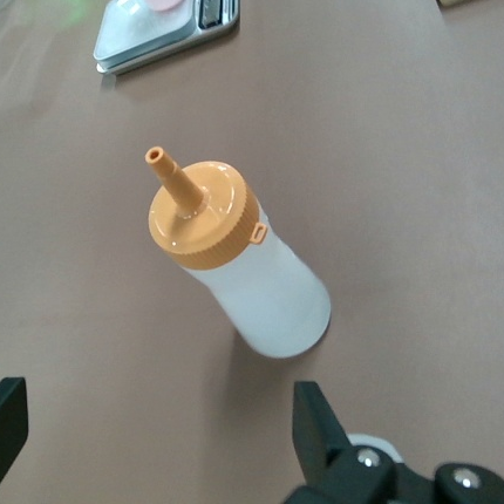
Does the gripper move toward the translucent whitish plastic squeeze bottle when it travels right? Answer: Yes
Is the orange nozzle situated farther than 0.037 m from the tips of the gripper's fingers, straight-line? Answer: Yes
